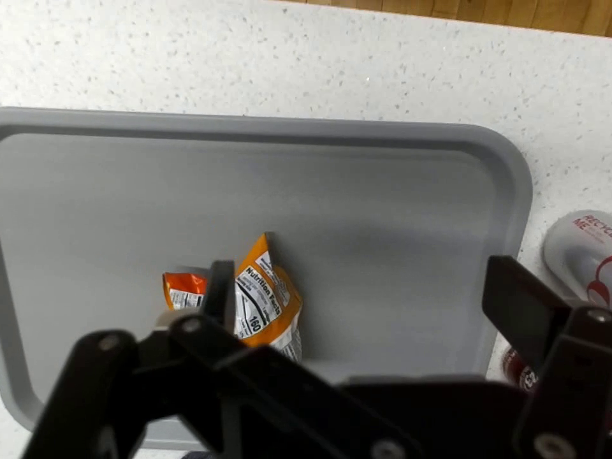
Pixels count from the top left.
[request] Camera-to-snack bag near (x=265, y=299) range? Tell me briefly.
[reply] Its depth is about 0.323m.
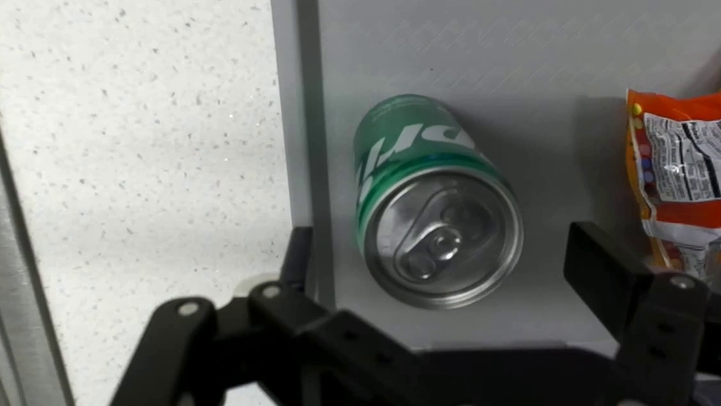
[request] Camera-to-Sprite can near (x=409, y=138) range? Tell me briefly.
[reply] Its depth is about 0.169m.
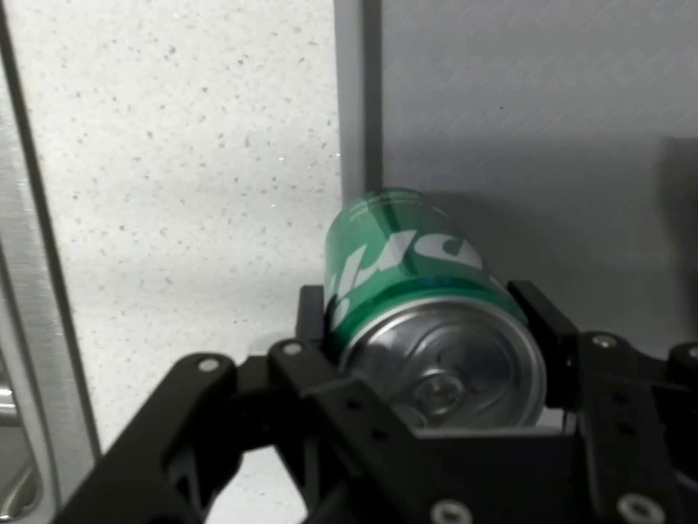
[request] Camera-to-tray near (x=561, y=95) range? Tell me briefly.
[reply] Its depth is about 0.248m.
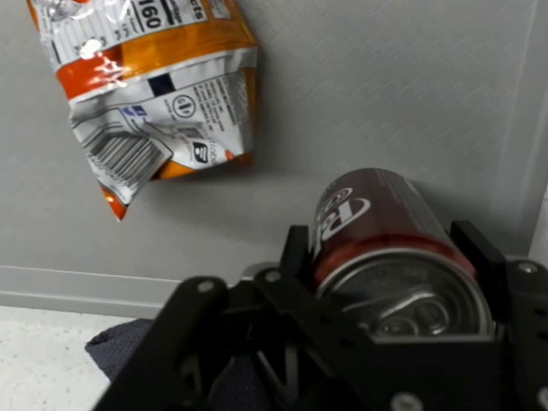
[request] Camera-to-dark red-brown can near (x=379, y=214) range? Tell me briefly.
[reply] Its depth is about 0.141m.
